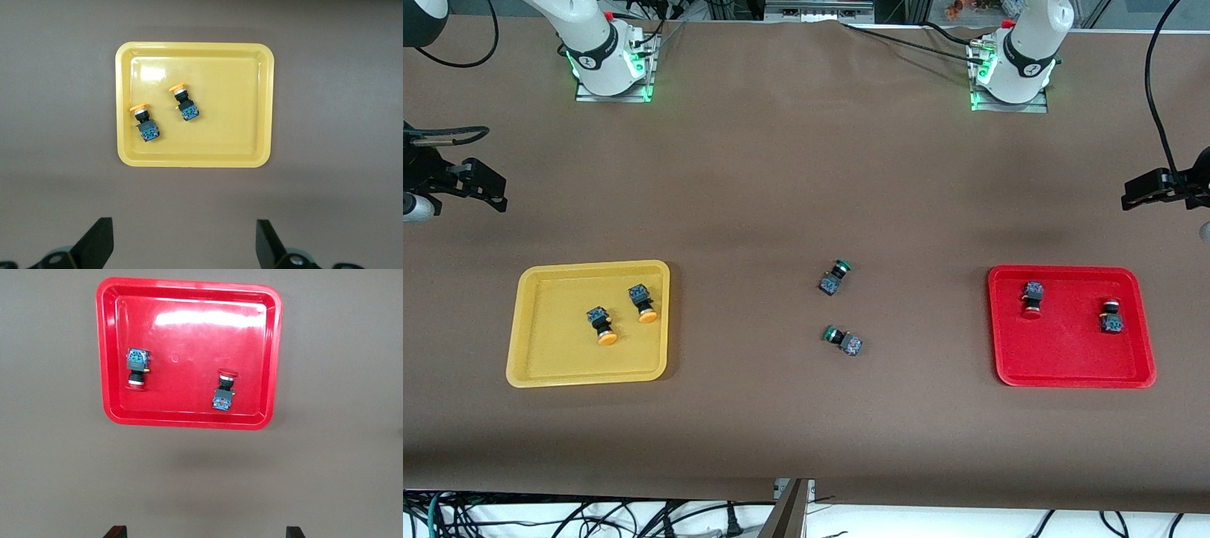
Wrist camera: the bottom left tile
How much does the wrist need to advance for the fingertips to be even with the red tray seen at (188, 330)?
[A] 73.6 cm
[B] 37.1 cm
[B]
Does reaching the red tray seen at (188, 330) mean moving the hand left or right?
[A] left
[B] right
[A]
